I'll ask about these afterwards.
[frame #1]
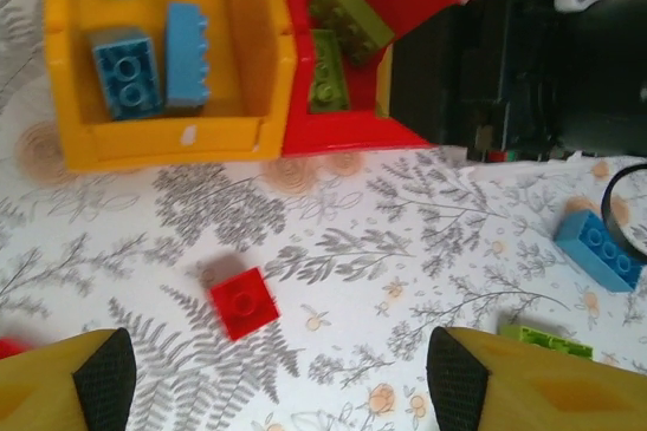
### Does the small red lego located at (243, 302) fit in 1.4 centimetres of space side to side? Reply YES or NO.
NO

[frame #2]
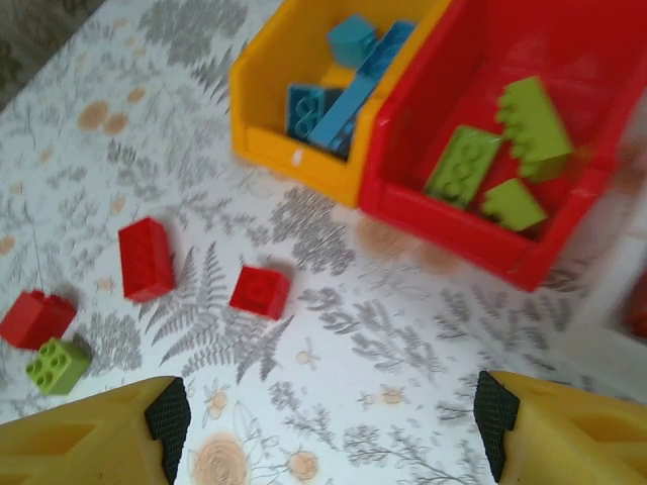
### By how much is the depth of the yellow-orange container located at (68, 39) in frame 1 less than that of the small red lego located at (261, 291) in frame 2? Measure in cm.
6.1 centimetres

